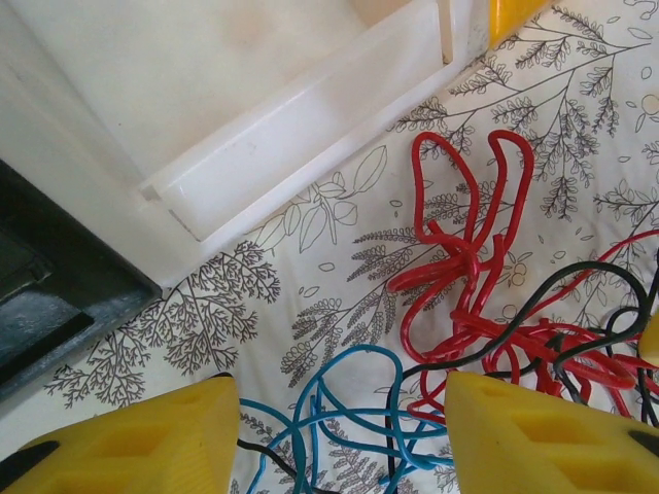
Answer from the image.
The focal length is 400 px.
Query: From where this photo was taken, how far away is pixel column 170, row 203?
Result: 9.5cm
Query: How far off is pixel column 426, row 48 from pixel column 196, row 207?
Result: 7.8cm
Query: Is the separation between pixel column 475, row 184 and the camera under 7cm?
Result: No
